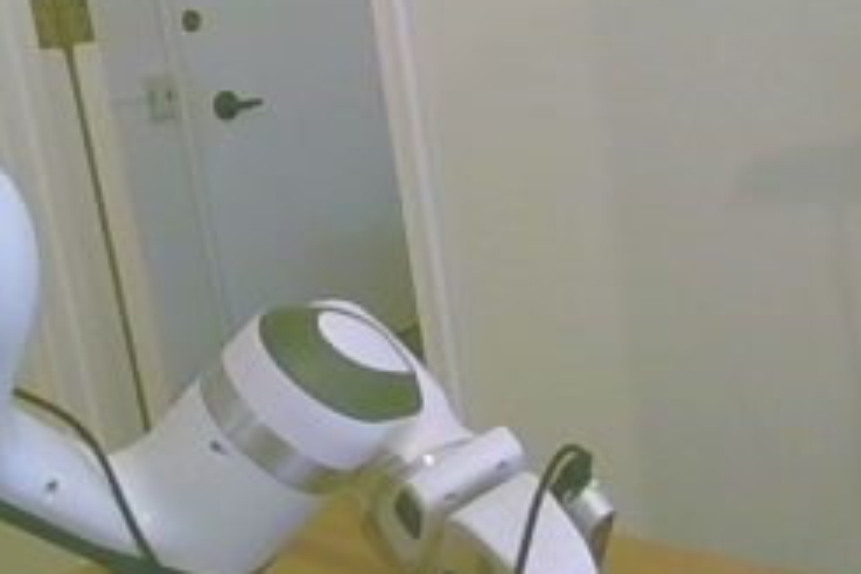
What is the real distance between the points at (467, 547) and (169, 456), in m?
0.161
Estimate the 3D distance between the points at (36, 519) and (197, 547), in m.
0.086
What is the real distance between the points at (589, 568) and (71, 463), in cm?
26.0
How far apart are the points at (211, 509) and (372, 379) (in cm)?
10.5
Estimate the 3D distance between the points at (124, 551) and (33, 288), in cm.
18.2
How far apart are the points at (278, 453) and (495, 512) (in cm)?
11.4
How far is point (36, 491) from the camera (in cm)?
65.2
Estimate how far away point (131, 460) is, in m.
0.732
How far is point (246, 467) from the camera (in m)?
0.699
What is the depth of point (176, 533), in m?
0.708
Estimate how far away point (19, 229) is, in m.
0.563
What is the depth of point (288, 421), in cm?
69.0
